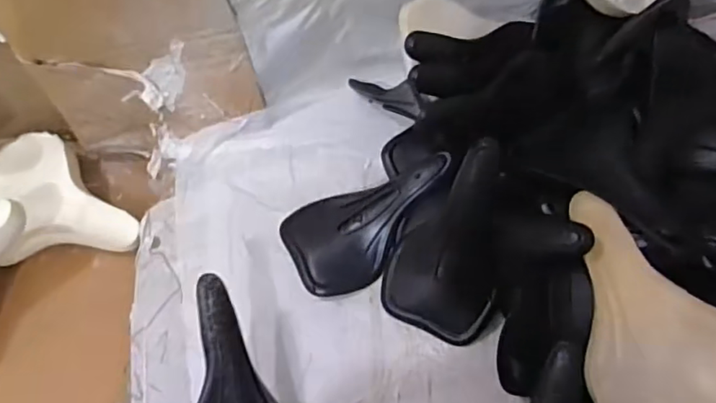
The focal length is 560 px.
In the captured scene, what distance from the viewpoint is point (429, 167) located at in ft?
2.058

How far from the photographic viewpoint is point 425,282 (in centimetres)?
58.8

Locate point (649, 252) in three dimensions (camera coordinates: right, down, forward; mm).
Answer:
(263, 46, 508)

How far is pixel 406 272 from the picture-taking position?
0.605m

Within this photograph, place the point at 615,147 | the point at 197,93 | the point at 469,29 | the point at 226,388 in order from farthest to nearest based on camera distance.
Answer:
the point at 197,93
the point at 469,29
the point at 615,147
the point at 226,388

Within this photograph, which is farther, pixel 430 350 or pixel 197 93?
pixel 197 93

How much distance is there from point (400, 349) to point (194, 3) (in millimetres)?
457

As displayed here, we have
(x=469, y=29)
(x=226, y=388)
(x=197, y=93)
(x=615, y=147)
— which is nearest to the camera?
(x=226, y=388)

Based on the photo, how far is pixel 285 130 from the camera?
74.7 cm

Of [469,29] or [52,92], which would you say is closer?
[469,29]

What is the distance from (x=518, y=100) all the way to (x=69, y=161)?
62.8 centimetres

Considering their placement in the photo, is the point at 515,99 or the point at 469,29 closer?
the point at 515,99

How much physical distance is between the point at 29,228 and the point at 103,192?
0.355 feet

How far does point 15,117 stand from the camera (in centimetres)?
78.5

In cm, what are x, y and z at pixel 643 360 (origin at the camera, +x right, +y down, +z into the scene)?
(25.3, 14.1, 49.9)

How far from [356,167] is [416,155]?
0.097 metres

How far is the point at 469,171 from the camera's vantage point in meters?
0.545

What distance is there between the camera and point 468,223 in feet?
1.853

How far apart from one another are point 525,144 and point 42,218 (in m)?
0.657

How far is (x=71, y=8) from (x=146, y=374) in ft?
1.385

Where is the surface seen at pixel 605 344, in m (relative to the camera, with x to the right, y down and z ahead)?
(0.221, 0.128, 0.503)

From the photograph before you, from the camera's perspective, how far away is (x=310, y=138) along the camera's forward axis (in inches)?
29.13

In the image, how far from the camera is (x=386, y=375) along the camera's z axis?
59.6 centimetres
